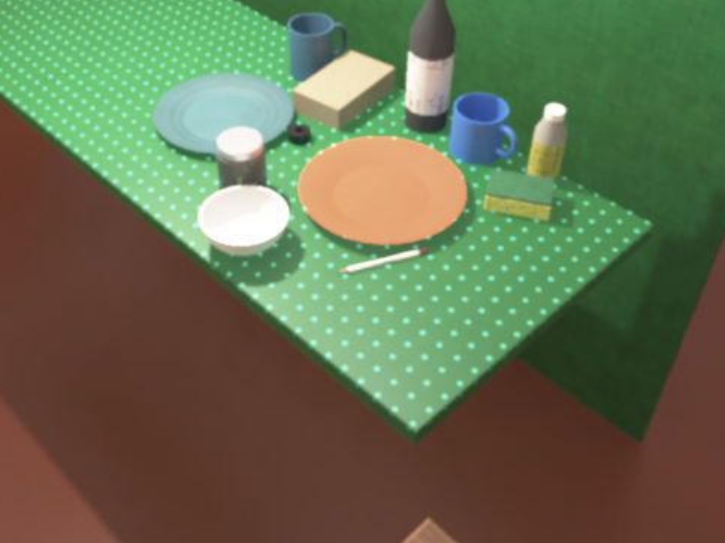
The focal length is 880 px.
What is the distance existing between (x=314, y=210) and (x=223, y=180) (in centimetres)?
15.4

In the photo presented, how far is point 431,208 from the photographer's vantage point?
4.657 ft

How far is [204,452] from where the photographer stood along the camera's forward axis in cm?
215.3

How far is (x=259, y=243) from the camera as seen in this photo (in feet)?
4.222

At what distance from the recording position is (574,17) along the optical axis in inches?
67.33

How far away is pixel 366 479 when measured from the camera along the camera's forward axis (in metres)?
2.120

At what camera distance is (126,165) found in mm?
1489

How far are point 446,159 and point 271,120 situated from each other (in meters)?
0.329

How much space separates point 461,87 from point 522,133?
0.182 m

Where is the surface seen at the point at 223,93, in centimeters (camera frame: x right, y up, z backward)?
(-26.3, 33.6, -164.2)

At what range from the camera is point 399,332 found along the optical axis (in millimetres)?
1241

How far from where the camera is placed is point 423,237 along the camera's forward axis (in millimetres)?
1349

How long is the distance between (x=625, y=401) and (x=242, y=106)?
1185 millimetres

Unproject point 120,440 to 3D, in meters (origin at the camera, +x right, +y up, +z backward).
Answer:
(-0.594, -0.414, -2.167)

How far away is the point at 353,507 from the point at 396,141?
94.0 cm

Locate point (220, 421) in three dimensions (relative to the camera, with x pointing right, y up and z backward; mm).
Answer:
(-355, -372, -2218)

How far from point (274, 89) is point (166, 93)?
20.2 cm

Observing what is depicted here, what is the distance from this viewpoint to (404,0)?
2.008 metres
